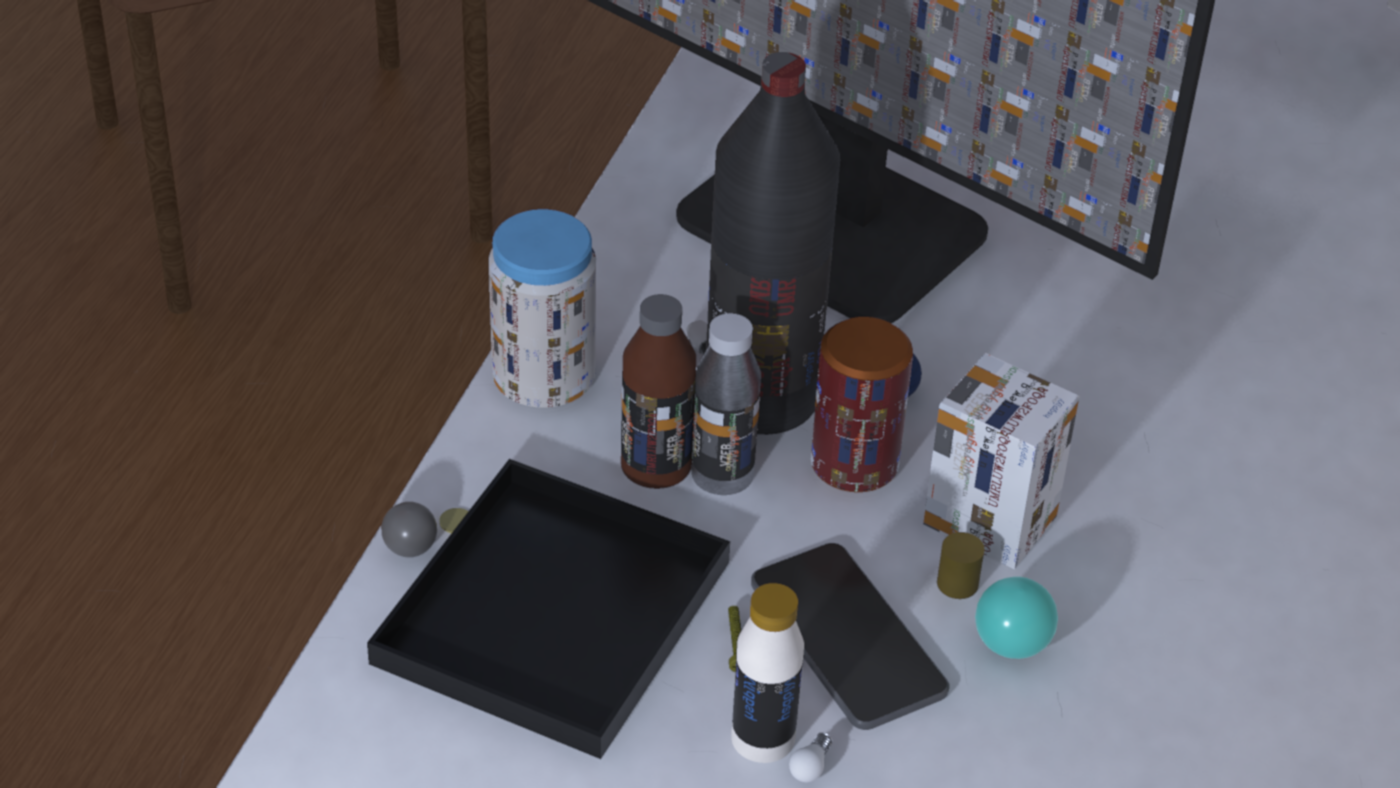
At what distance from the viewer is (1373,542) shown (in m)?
1.86

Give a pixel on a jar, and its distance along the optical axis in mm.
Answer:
[543,308], 1858 mm

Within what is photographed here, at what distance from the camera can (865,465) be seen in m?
1.86

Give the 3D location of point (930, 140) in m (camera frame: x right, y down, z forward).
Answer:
(0.178, -0.196, 1.970)

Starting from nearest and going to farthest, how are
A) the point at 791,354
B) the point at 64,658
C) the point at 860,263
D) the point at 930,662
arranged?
1. the point at 930,662
2. the point at 791,354
3. the point at 860,263
4. the point at 64,658

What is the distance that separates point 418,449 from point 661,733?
1.22 metres

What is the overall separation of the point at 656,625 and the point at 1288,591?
0.46 meters

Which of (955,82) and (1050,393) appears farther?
(955,82)

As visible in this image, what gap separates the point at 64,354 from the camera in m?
2.98

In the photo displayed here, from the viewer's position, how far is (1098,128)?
1.85 metres

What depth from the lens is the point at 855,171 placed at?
205.8 centimetres

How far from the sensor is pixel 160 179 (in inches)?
114.00

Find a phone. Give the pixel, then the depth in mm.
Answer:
(855, 638), 1767 mm

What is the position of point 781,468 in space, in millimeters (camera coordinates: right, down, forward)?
(61, 55, 1897)

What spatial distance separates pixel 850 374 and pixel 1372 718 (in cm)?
42.9

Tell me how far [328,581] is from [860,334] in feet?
3.52

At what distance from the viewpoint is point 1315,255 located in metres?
2.10

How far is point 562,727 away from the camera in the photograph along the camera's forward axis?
169.0 centimetres

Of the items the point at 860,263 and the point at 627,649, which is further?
the point at 860,263
